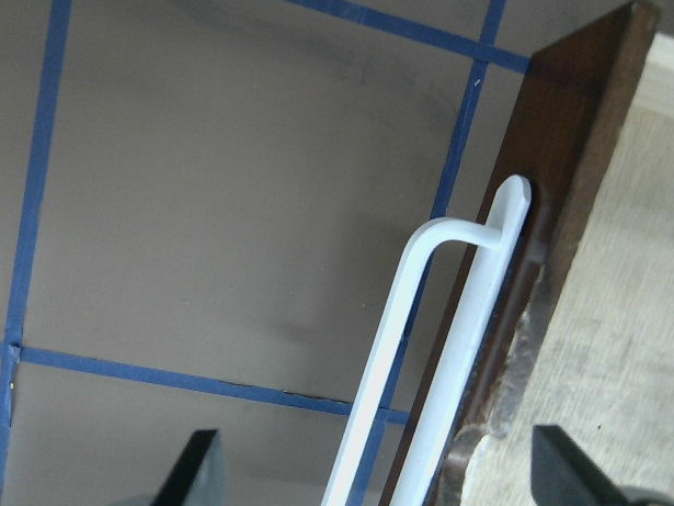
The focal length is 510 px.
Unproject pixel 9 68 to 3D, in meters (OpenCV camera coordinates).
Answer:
(-0.178, -0.100, 0.273)

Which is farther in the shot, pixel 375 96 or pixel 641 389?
pixel 375 96

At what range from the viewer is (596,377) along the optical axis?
0.23 meters

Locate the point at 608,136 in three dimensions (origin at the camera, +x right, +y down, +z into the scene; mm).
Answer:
(80, -34, 149)

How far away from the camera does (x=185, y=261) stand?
0.31 m

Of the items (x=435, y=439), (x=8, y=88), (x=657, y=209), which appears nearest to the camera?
(x=435, y=439)

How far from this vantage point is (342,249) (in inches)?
12.70

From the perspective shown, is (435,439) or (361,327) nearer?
(435,439)

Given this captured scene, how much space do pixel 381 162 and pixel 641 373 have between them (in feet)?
0.58

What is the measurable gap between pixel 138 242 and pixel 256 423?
0.14m

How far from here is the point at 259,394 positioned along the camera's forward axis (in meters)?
0.34

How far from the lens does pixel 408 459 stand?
20.9 cm

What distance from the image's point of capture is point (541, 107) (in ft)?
0.64

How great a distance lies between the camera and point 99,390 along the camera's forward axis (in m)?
0.32

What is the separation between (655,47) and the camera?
0.540ft

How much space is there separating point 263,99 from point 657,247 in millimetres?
216

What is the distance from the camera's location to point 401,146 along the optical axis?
31.4cm

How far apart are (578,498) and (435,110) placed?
0.797ft

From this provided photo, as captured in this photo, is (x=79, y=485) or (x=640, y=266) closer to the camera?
(x=640, y=266)

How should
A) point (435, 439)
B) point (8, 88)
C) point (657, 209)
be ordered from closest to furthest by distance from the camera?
point (435, 439)
point (657, 209)
point (8, 88)

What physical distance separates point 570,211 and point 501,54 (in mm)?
194

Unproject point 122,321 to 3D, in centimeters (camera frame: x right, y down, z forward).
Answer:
(-13.2, 4.2, 31.2)

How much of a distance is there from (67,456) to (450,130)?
32.1 cm
